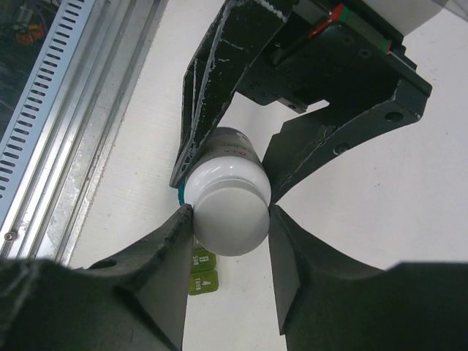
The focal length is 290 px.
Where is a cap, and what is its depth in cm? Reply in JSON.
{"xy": [231, 216], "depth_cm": 13.9}
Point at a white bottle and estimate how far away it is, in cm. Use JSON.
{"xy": [228, 189], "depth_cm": 13.6}
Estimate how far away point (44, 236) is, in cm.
35.9
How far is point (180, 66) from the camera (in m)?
0.408
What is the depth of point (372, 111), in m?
0.132
